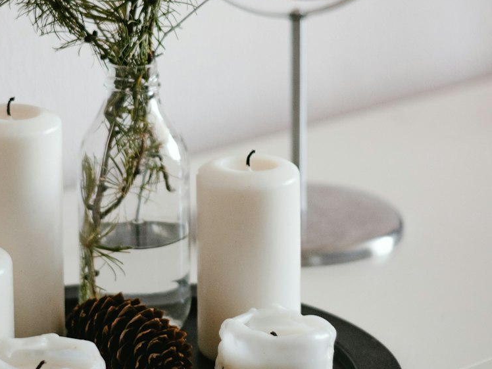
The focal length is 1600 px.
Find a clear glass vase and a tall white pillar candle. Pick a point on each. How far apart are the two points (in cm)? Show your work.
Clear glass vase: at (134, 199), depth ≈ 98.9 cm
Tall white pillar candle: at (19, 204), depth ≈ 95.1 cm
Gap across the image ≈ 6.8 cm
Depth gap = 98.9 - 95.1 = 3.8 cm
Total distance = sqrt(gap across the image^2 + depth gap^2) = sqrt(6.8^2 + 3.8^2) = 7.8 cm
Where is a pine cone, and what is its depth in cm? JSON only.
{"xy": [134, 343], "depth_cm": 92.0}
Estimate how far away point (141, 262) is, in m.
0.990
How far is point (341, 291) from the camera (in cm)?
109.4
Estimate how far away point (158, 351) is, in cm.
91.1
